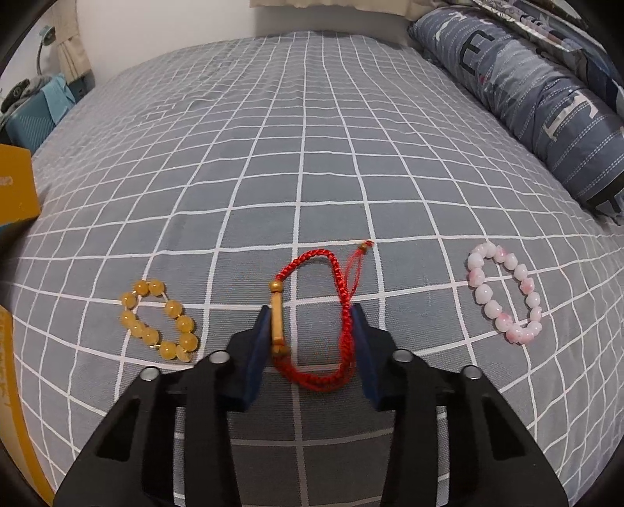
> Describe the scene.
Three bracelets lie in a row on a grey checked cloth: a yellow beaded one, a red braided one and a pink and white beaded one. Two dark gripper fingers reach in from the bottom, on either side of the red one. Folded blue patterned fabric sits at the upper right, and yellow objects are at the left edge.
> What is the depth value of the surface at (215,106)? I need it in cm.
30.6 centimeters
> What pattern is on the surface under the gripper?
White grid lines on grey
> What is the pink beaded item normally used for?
It is normally worn around the wrist as jewellery.
